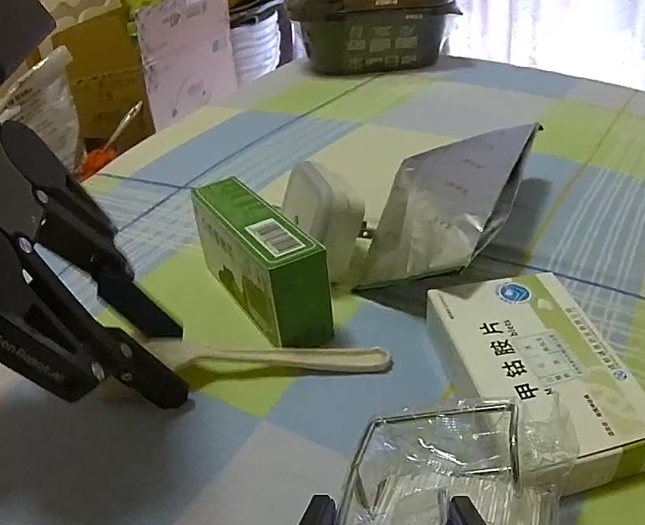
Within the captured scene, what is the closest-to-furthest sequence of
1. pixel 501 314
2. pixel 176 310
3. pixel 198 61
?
pixel 501 314 → pixel 176 310 → pixel 198 61

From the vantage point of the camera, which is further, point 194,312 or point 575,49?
point 575,49

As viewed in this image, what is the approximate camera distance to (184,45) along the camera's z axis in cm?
131.0

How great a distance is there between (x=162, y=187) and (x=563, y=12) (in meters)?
1.328

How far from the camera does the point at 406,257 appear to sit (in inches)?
12.48

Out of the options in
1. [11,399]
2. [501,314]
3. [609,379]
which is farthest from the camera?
[11,399]

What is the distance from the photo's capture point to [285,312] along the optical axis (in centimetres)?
27.7

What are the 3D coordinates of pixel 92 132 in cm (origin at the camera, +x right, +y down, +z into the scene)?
(-54.9, -32.7, 129.1)

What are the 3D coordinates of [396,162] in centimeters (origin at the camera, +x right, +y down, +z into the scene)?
(6.1, -8.5, 48.2)

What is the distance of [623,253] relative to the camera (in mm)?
347

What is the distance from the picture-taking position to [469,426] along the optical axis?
152 millimetres

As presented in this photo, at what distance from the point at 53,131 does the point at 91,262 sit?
105.7 centimetres

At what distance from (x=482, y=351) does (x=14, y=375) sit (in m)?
0.265

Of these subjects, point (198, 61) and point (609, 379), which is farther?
point (198, 61)

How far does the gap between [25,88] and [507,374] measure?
1.191 metres

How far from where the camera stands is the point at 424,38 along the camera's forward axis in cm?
68.4

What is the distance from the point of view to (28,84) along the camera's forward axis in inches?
42.59

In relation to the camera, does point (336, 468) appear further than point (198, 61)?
No

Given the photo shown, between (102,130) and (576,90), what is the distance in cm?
105.6

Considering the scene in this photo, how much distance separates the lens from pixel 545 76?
0.683 m

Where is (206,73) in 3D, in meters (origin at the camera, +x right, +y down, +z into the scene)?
(-0.304, -0.494, 1.426)

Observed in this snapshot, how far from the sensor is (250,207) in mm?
318

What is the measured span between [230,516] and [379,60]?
1.982 ft
